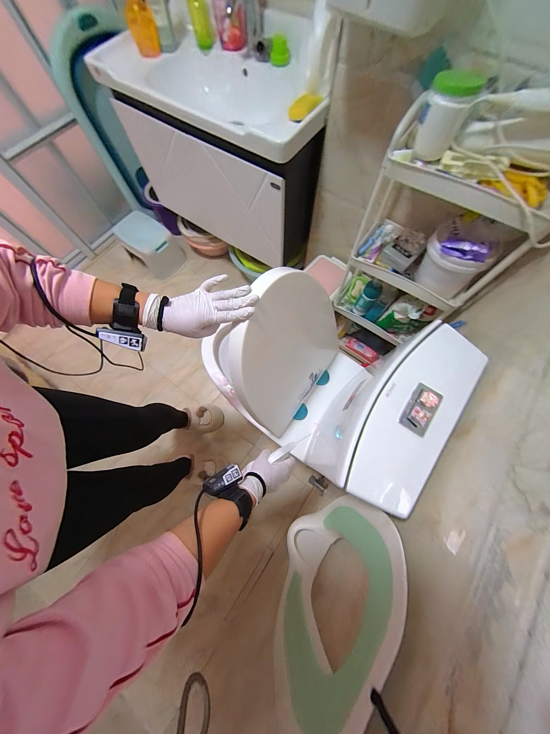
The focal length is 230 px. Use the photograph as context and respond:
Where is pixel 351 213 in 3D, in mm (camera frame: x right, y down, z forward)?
(295, -594, 892)

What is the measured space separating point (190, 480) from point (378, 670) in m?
0.921

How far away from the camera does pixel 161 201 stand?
1.224 metres

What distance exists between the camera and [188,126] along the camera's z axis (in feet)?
2.402

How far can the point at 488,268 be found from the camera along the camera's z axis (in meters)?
0.589

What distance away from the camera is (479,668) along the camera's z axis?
0.197 m

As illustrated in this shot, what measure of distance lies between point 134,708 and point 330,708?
1188 millimetres

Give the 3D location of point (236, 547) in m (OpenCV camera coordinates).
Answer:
(-0.169, 0.793, 1.016)

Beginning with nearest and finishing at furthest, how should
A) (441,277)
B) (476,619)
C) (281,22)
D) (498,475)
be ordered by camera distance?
(476,619), (498,475), (441,277), (281,22)

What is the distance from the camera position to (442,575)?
0.909 feet

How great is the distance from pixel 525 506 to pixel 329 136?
3.282 ft

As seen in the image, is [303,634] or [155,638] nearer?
[155,638]

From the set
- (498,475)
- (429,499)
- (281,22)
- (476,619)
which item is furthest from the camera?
(281,22)

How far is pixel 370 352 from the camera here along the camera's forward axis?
1.168 meters

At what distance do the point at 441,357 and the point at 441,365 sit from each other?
16 millimetres

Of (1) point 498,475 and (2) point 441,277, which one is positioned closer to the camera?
(1) point 498,475

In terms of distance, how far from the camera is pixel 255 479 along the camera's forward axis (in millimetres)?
461

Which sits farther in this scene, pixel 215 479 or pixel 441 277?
pixel 441 277

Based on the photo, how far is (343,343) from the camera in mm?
1248

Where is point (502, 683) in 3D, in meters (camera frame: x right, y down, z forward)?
(0.177, 0.247, 0.180)

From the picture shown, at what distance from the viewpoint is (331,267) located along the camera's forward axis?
1034 mm

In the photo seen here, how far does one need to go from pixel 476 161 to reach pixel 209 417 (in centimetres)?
118.9

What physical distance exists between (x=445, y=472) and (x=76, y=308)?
2.061 feet
